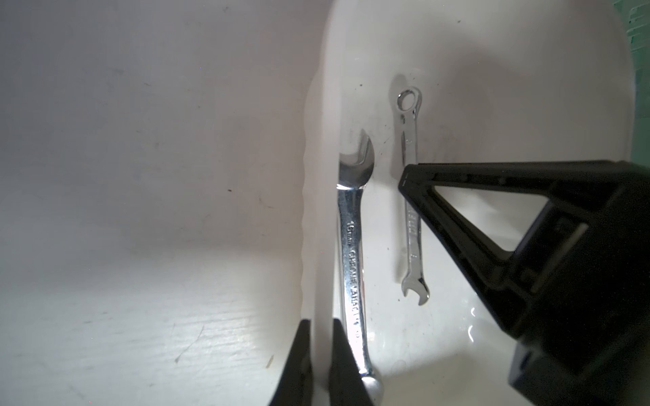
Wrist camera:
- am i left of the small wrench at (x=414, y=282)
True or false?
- True.
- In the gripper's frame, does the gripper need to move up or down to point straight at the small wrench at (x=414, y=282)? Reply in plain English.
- Move down.
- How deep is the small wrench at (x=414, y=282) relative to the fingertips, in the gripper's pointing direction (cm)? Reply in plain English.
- Still 6.1 cm.
